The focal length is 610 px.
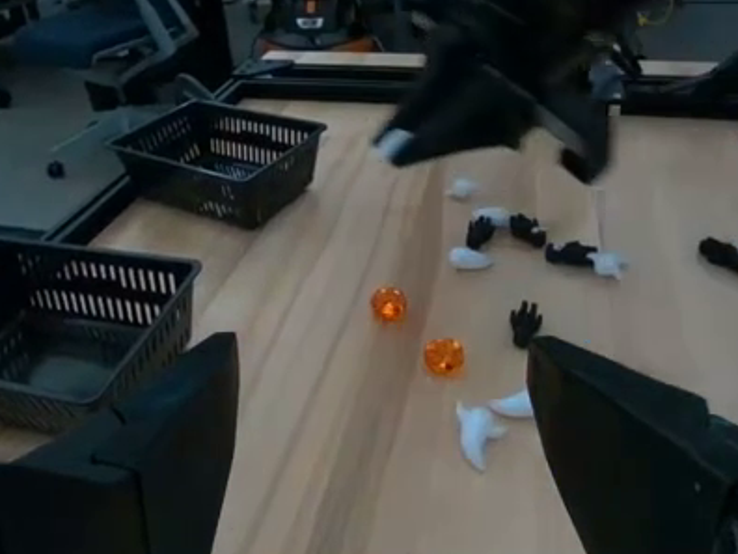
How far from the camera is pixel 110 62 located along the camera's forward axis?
2248 mm

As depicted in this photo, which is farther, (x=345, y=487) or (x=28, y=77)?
(x=28, y=77)

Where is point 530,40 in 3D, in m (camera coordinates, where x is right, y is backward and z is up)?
(0.088, -0.326, 0.129)

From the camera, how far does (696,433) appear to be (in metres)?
0.074

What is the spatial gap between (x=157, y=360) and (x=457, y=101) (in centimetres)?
22.7

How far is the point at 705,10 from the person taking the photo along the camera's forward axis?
3632mm

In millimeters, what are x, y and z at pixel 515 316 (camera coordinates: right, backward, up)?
(90, -375, -24)

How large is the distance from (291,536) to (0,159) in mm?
2895

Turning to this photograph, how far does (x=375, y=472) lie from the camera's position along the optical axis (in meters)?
0.295

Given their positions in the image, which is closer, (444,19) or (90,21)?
(444,19)

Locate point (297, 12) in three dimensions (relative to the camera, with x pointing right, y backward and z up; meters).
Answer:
(-0.297, -2.448, 1.091)

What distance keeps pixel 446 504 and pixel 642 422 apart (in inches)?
8.67

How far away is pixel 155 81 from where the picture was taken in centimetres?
244.0

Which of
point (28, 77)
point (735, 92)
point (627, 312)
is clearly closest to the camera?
point (627, 312)

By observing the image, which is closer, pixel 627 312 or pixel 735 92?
pixel 627 312

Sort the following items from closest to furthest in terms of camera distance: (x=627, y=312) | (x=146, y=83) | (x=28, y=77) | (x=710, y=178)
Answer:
1. (x=627, y=312)
2. (x=710, y=178)
3. (x=146, y=83)
4. (x=28, y=77)

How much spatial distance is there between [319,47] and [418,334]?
2.161 meters

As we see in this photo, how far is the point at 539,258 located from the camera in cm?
43.3

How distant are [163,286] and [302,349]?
0.303 feet

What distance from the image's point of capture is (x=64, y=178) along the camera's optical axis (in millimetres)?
2421

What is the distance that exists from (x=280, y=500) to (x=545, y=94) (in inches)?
9.85

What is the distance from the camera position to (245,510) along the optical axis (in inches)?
11.07

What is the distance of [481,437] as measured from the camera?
30.3cm
